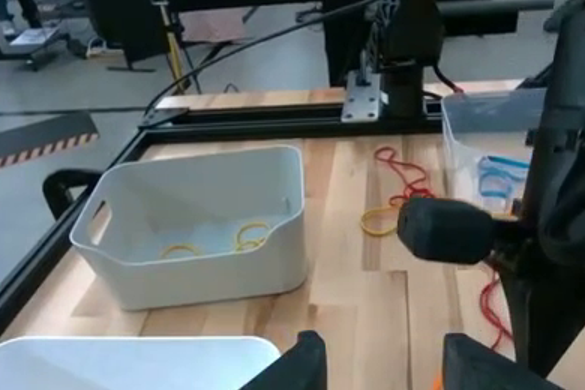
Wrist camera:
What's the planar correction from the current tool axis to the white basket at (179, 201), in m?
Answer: Left by 0.183 m, then down by 0.053 m.
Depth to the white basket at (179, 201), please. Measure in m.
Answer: 0.511 m.
